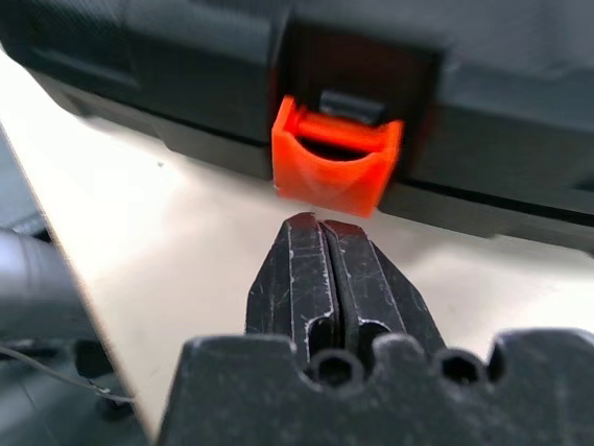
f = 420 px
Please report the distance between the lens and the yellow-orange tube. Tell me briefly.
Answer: I can't answer that: there isn't a yellow-orange tube in the photo.
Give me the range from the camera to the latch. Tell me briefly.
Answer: About 3.2 in from the camera.
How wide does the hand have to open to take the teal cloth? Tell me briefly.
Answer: This photo doesn't show any teal cloth.
